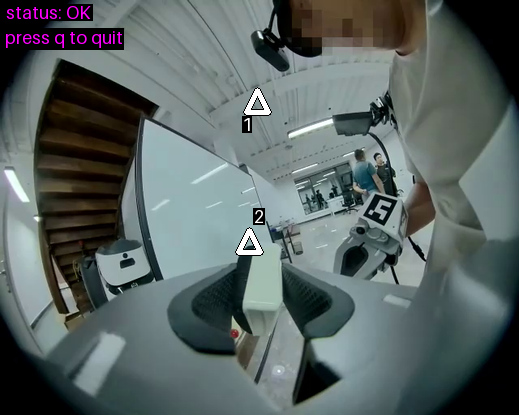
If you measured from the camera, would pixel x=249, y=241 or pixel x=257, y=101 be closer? Pixel x=249, y=241
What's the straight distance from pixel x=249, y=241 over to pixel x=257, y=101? 169 cm
